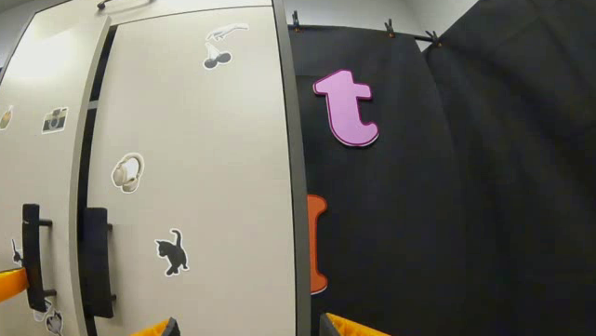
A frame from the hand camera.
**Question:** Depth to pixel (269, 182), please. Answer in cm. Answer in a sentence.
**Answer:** In camera coordinates, pixel (269, 182) has a depth of 32.1 centimeters.

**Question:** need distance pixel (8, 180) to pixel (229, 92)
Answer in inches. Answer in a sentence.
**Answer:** Pixel (229, 92) lies at a distance from pixel (8, 180) of about 13.6 inches.

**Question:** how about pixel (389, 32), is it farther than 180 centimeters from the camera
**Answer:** No.

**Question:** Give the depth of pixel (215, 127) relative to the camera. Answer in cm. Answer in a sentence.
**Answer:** Pixel (215, 127) has a depth from the camera of 33.2 centimeters.

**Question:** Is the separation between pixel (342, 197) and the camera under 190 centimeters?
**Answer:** Yes.

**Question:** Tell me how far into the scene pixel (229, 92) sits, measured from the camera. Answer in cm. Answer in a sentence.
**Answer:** In this image, the depth of pixel (229, 92) is roughly 34.6 centimeters.

